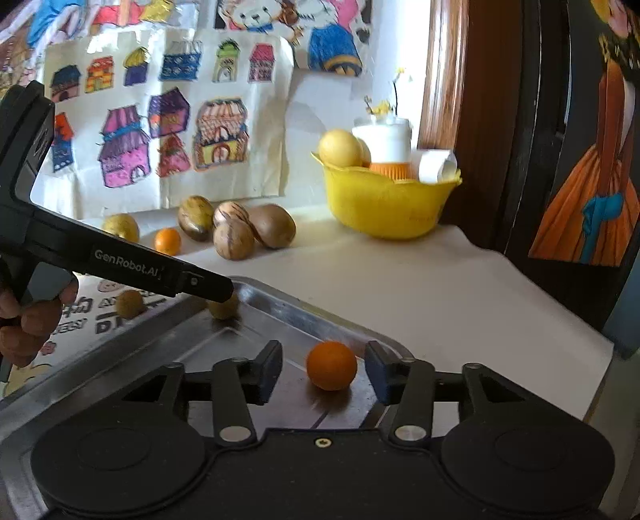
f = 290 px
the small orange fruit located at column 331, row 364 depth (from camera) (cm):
17.7
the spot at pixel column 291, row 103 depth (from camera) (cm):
39.9
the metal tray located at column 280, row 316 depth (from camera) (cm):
24.9
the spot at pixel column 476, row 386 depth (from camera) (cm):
7.3
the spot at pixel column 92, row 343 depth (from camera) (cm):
19.3
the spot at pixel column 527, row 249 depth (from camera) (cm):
61.2
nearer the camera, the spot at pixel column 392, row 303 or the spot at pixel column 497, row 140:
spot at pixel column 392, row 303
